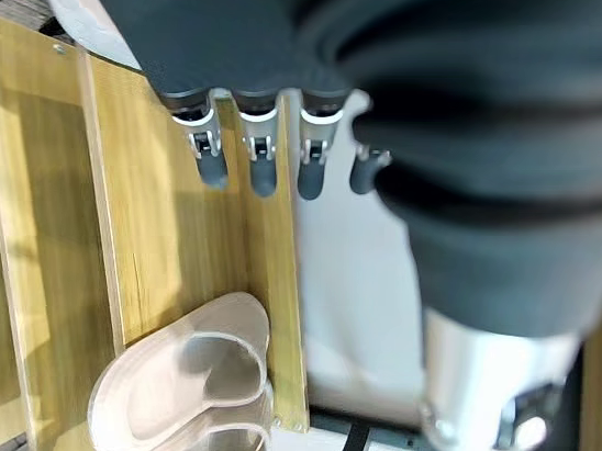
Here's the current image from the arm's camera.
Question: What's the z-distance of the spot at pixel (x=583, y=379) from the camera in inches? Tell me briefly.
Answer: About 15.5 inches from the camera.

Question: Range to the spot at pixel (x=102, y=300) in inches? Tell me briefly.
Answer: Looks like 18.9 inches.

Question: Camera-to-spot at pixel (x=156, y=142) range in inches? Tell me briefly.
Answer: Estimated at 14.6 inches.

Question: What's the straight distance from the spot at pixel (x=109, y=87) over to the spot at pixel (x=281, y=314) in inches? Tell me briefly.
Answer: The distance is about 13.5 inches.

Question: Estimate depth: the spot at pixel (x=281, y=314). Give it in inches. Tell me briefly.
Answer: The camera is 19.6 inches from the spot at pixel (x=281, y=314).

